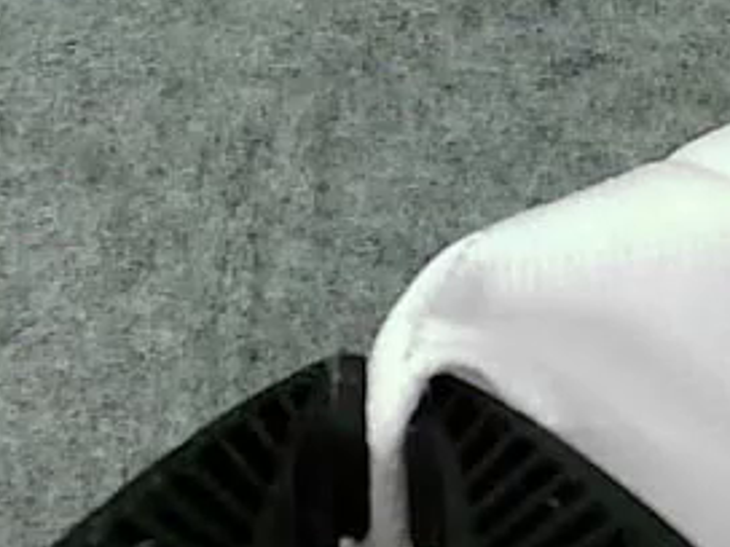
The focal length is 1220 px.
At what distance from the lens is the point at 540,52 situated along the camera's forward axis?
210mm

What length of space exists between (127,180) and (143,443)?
4.9 cm

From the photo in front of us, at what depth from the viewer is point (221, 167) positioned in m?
0.225

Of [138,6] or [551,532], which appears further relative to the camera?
[138,6]

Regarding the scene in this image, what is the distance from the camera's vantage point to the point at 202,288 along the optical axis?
22.1 centimetres

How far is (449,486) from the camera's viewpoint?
11.2cm

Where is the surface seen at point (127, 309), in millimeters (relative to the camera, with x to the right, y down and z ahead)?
(-43, 6, 225)

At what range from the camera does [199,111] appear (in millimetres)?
228

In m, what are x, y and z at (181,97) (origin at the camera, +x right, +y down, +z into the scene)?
(-0.035, -0.033, 0.230)

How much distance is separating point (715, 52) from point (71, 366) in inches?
4.97

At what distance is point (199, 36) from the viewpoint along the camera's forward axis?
0.760 ft

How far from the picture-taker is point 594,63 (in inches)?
8.12

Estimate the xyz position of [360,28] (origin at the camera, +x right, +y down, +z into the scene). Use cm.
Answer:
(-0.1, -4.5, 22.1)

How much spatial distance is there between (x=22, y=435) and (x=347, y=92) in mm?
85

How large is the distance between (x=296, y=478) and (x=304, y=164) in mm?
112

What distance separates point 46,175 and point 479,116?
0.085m

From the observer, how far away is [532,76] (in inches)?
8.23

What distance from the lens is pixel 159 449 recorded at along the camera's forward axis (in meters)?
0.216

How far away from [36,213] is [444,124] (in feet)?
0.264
